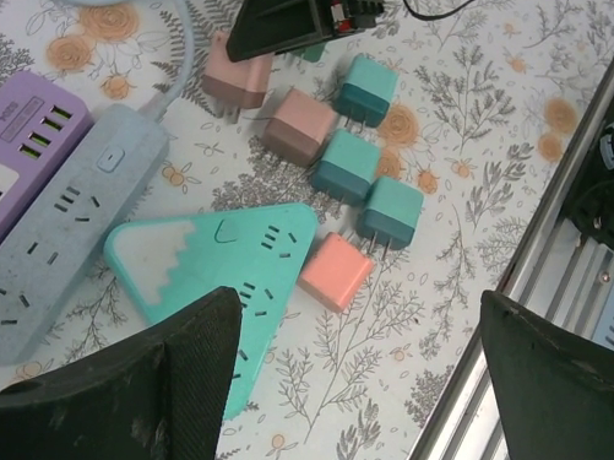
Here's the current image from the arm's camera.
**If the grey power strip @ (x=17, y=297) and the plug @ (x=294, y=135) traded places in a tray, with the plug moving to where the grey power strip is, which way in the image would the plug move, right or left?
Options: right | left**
left

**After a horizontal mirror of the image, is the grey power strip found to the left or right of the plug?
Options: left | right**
right

